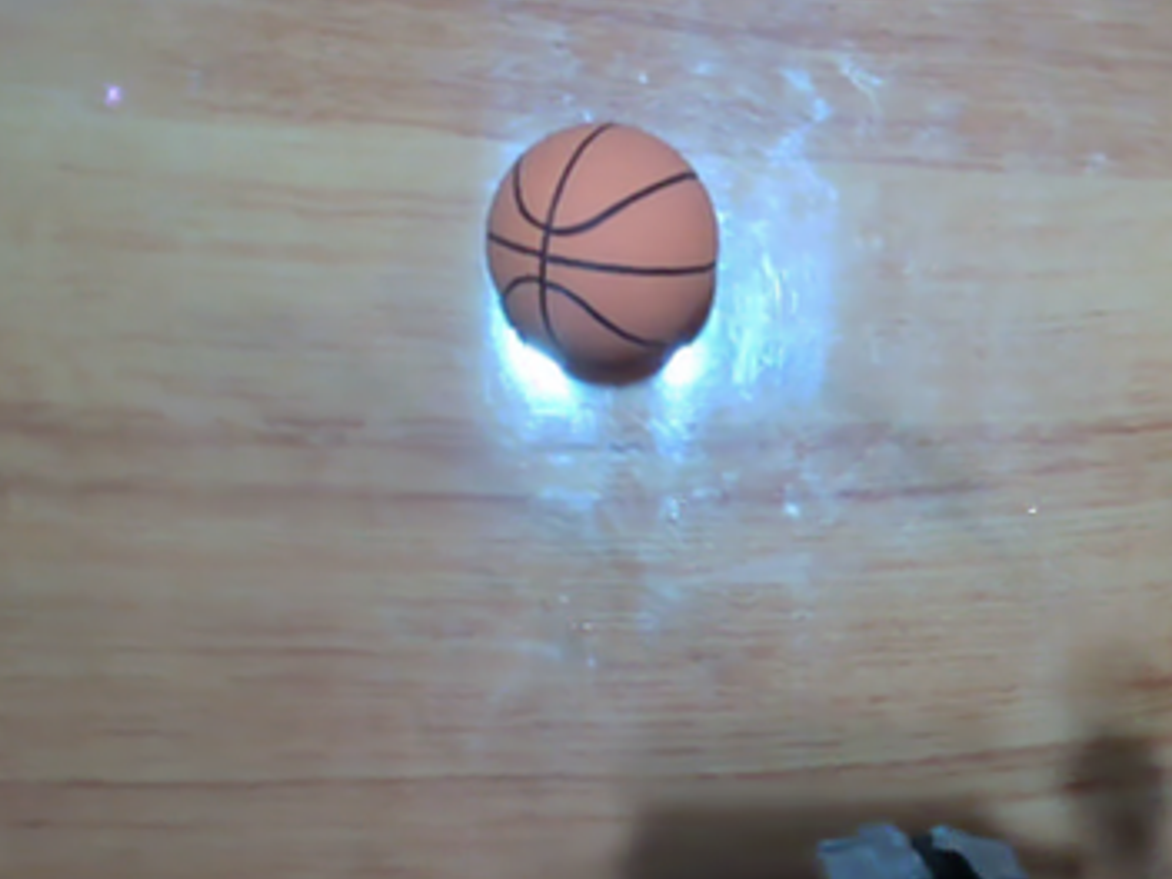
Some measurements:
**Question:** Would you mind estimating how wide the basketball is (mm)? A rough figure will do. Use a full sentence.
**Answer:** To grasp the basketball, the gripper must open about 58 mm.

